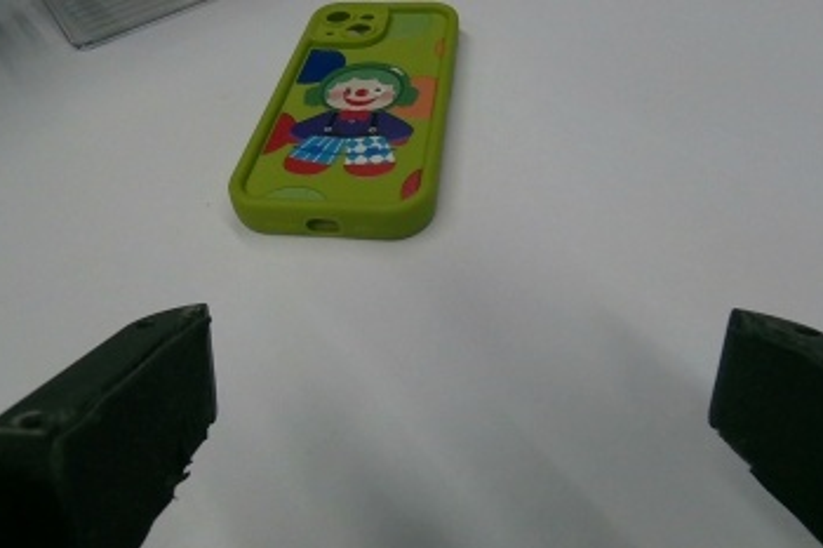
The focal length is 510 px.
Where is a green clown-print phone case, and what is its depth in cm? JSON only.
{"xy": [337, 170], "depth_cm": 18.9}
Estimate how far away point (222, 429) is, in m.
0.144
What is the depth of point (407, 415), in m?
0.142
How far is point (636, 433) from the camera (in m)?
0.134
